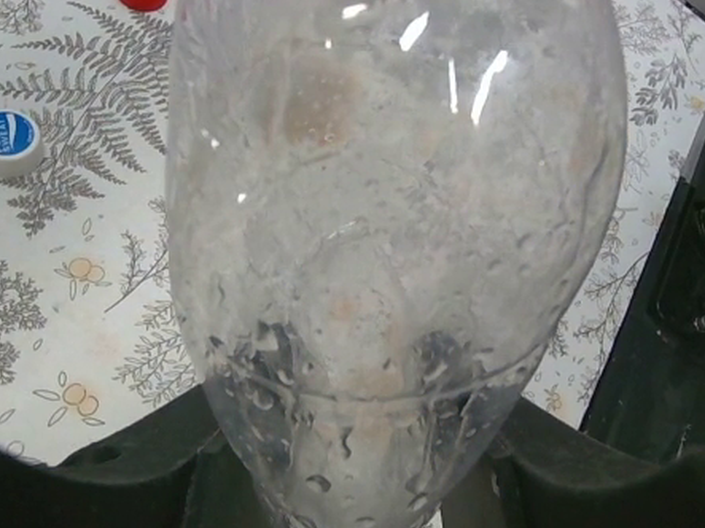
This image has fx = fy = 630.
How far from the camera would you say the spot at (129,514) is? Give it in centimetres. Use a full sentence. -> The range from the camera to the spot at (129,514) is 5.1 centimetres.
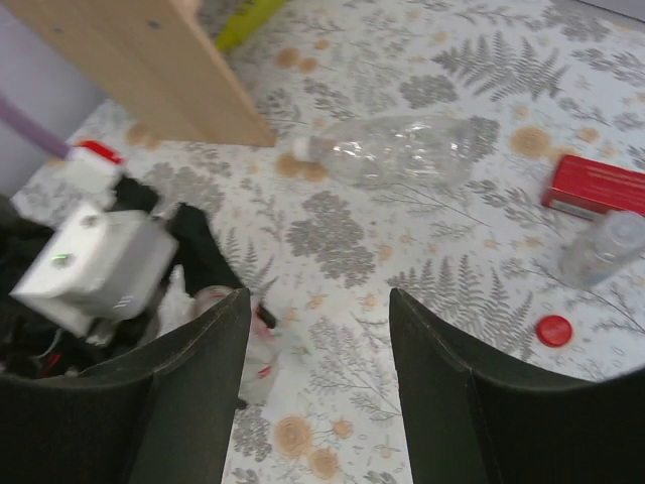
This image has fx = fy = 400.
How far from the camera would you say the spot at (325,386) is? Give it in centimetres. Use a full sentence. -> The range from the camera to the spot at (325,386) is 41.8 centimetres.
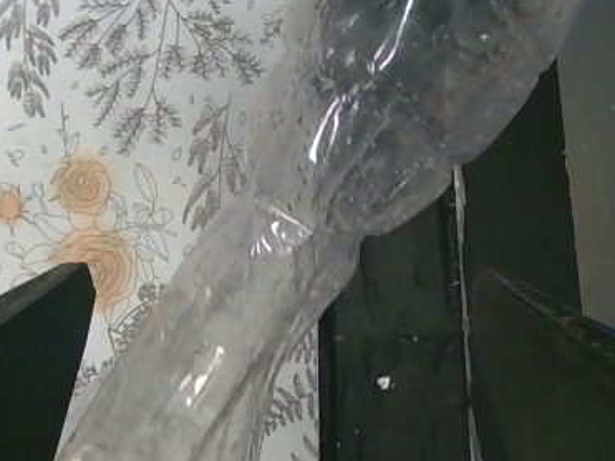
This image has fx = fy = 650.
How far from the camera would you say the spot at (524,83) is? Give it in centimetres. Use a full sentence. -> The range from the camera to the spot at (524,83) is 12.0 centimetres.
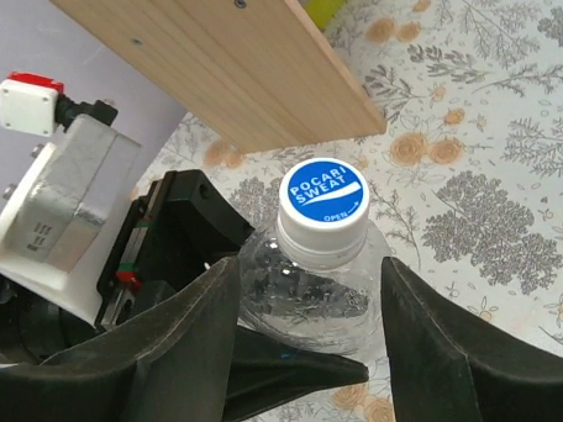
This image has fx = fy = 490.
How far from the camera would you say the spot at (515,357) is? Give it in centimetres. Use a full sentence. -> The range from the camera to the spot at (515,357) is 7.3 centimetres.
